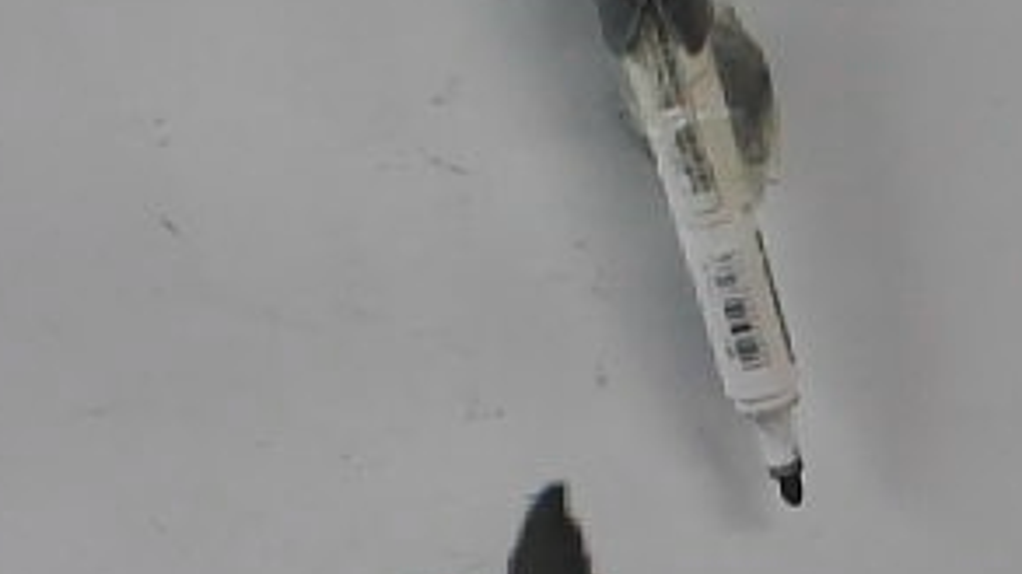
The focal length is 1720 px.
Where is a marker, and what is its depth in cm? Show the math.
Position in the image: (691, 64)
Edges: (661, 171), (774, 133)
Apparent size = sqrt((774 - 661)^2 + (171 - 133)^2) = 119 px
Real size ≈ 2.3 cm
Depth = focal length * real size / apparent size = 1720 * 2.3 / 119 = 33.2 cm
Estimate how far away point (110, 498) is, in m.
0.359
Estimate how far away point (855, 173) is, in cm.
33.2
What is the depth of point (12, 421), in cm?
35.6
